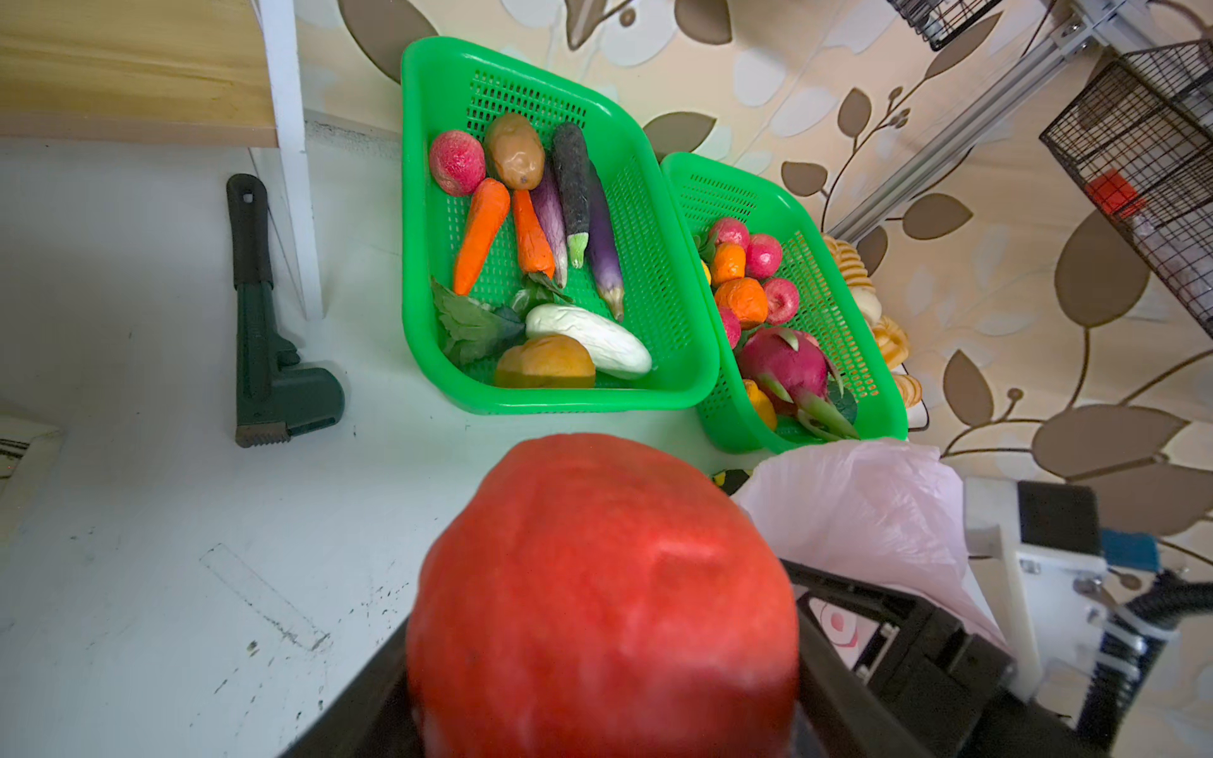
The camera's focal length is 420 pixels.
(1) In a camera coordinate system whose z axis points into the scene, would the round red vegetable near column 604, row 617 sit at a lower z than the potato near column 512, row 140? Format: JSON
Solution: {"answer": "yes"}
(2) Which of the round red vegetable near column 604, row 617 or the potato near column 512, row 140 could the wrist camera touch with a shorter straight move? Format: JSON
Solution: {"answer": "the round red vegetable"}
